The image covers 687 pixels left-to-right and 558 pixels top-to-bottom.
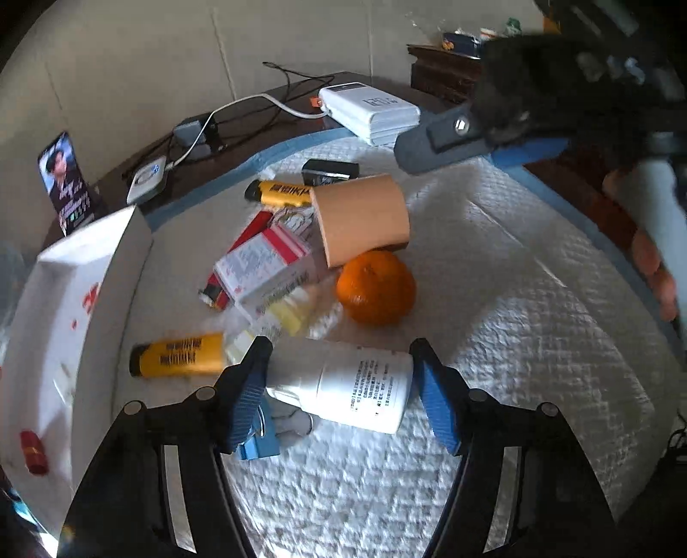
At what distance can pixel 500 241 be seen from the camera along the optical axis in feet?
0.56

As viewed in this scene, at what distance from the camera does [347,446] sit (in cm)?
10.8

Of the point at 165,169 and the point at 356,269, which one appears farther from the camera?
the point at 165,169

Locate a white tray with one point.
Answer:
(56, 301)

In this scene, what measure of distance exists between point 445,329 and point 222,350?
123 mm

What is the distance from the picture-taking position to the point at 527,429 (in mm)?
55

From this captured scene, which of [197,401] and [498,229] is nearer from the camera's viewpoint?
[197,401]

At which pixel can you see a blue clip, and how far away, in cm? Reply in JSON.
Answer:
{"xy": [258, 442], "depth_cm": 10.2}

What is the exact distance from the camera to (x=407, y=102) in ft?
0.79

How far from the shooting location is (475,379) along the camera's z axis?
0.392ft

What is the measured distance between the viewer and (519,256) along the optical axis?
162 millimetres

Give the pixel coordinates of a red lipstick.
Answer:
(32, 447)

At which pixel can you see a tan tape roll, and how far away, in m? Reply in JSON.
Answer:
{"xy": [361, 219], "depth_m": 0.136}

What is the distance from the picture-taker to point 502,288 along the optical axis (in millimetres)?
149

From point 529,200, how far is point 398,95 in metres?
0.32

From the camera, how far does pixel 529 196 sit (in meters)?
0.20

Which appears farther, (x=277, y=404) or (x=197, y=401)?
(x=277, y=404)

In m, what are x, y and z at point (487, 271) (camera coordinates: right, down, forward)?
(0.098, -0.006, 0.157)

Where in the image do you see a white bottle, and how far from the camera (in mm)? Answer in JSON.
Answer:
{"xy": [344, 389], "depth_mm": 95}

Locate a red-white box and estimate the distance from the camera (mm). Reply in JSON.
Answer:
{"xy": [262, 266], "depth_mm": 134}

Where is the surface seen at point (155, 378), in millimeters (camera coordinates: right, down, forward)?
(-120, 63, 132)

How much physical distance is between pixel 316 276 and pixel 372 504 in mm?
127

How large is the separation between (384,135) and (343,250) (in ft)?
0.60
